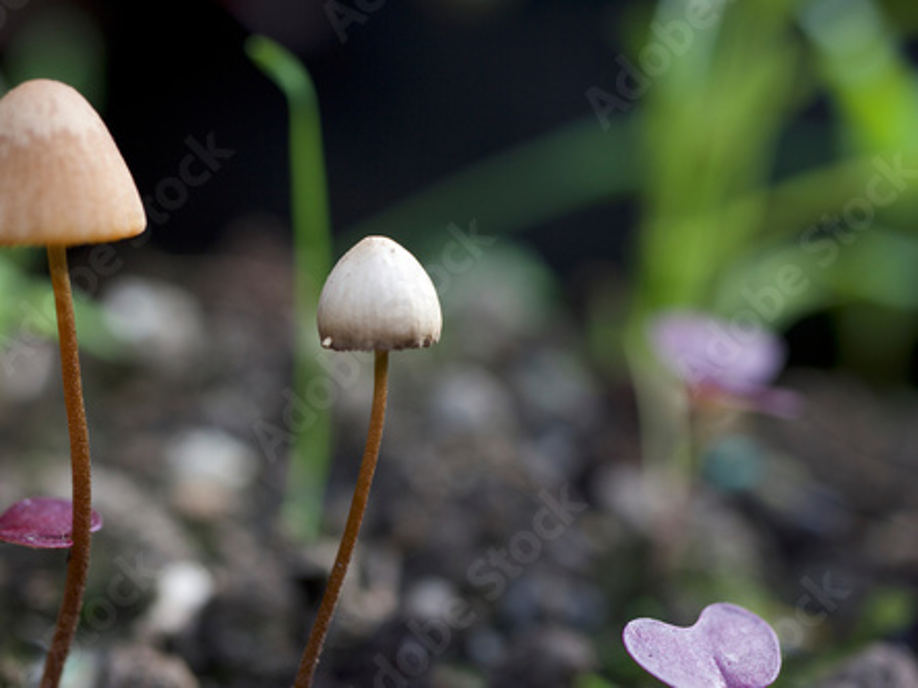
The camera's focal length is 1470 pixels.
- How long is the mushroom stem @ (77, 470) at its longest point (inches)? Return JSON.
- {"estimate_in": 1.6}
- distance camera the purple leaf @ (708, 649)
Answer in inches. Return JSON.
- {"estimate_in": 5.4}
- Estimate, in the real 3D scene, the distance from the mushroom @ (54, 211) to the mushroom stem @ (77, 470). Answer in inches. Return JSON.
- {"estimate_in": 1.0}
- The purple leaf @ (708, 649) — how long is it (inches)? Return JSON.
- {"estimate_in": 0.6}
